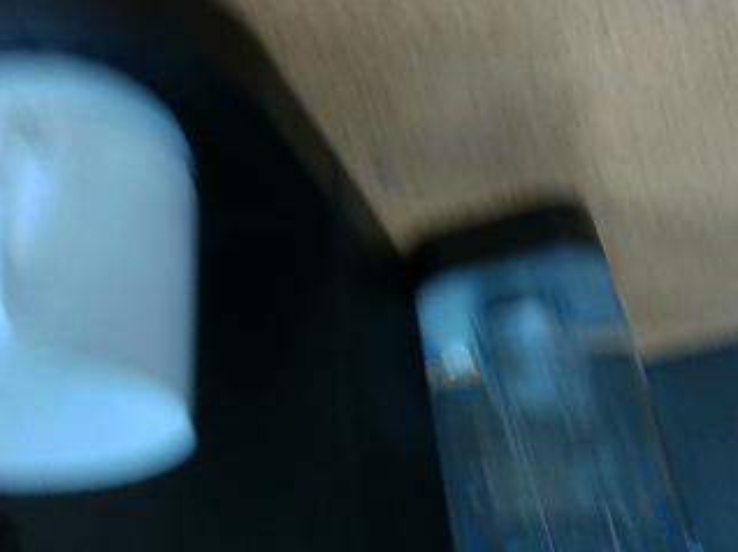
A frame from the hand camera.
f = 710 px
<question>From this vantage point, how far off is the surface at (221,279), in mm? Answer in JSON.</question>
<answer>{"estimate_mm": 227}</answer>
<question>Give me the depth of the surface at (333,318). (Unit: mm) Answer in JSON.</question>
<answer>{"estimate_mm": 207}</answer>
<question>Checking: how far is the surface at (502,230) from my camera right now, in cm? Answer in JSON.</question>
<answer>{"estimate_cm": 28.0}</answer>
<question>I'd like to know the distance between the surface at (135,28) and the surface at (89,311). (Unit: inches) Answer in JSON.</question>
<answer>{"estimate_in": 2.7}</answer>
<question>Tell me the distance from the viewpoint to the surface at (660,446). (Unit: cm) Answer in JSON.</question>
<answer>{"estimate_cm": 25.2}</answer>
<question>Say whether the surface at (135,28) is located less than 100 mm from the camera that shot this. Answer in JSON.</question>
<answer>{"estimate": false}</answer>
